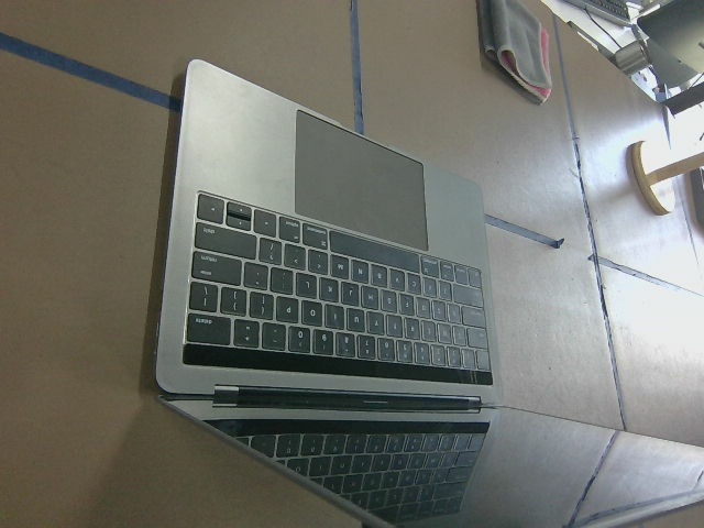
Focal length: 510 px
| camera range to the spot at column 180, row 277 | 12 in |
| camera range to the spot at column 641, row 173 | 33 in |
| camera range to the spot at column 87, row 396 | 10 in |
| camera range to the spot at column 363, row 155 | 16 in |
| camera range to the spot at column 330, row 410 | 14 in |
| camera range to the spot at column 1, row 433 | 9 in |
